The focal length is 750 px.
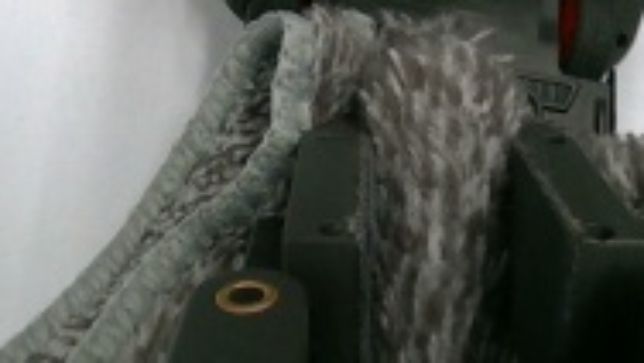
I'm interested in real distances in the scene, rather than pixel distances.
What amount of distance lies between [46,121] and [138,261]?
6.2cm

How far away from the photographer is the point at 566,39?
5.66 inches

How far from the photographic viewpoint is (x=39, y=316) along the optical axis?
135 millimetres

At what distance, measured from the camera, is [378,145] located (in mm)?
93

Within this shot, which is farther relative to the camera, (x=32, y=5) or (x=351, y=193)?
(x=32, y=5)

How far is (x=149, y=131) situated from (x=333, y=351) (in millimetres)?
91

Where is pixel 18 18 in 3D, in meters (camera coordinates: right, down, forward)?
(-0.064, -0.034, 0.158)

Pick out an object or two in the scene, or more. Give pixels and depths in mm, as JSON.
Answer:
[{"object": "cloth", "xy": [429, 145], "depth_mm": 91}]

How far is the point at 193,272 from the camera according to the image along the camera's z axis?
0.325ft

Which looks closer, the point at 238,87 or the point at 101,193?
the point at 238,87

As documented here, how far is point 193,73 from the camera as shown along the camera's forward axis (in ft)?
0.52

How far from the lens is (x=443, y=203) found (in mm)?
89

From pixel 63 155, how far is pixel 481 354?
9.8cm

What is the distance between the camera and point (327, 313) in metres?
0.07

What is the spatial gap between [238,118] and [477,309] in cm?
4.4

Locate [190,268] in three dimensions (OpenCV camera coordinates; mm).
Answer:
(-17, 11, 99)

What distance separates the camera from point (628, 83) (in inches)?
6.63

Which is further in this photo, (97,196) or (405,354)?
(97,196)
